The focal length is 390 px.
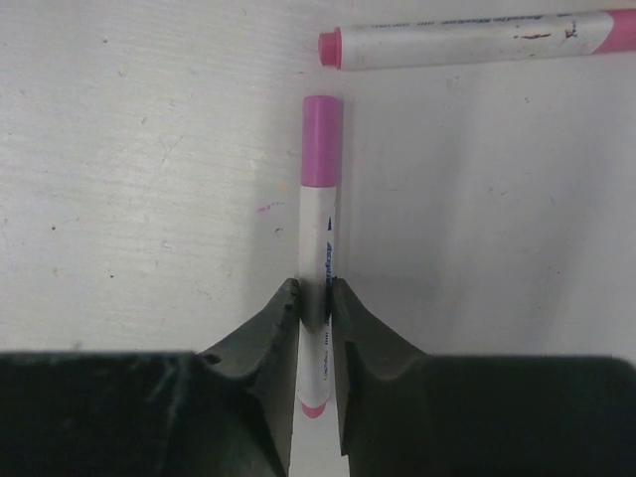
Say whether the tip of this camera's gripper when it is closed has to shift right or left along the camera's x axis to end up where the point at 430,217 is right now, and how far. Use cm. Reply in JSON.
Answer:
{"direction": "right", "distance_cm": 4.3}

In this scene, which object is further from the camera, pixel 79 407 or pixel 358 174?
pixel 358 174

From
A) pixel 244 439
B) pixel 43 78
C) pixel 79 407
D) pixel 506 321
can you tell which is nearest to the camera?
pixel 79 407

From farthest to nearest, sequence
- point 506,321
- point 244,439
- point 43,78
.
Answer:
point 506,321, point 43,78, point 244,439

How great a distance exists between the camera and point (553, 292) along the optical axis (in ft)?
0.501

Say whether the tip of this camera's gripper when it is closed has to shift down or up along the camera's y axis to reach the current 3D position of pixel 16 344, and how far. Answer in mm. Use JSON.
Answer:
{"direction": "down", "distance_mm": 25}

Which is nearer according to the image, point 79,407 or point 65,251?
point 79,407

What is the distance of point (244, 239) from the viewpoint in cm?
14.7

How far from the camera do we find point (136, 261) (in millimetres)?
150

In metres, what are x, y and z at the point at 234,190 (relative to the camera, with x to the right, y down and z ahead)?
(-0.032, -0.019, 0.143)

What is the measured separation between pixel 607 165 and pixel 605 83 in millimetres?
29

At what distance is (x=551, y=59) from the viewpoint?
0.133m

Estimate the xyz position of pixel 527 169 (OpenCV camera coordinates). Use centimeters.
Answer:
(7.6, -2.6, 14.1)

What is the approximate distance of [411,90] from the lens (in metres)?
0.135

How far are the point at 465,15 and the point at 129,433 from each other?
0.488ft

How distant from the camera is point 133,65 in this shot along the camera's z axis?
0.133m

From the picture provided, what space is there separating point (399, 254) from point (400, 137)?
1.72 inches

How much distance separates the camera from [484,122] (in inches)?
5.41

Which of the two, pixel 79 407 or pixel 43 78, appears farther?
pixel 43 78

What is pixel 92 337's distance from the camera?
0.516 ft

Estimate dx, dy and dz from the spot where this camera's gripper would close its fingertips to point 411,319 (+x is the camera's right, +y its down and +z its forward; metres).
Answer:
(0.039, 0.014, 0.006)

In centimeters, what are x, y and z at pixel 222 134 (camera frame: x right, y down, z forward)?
(-3.5, -3.8, 13.8)

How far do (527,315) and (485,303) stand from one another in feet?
0.060

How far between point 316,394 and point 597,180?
0.135 meters

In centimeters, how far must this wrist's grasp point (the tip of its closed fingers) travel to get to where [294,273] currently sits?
1.0

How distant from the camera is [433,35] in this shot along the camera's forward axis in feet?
0.398

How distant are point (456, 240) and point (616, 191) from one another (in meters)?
0.062
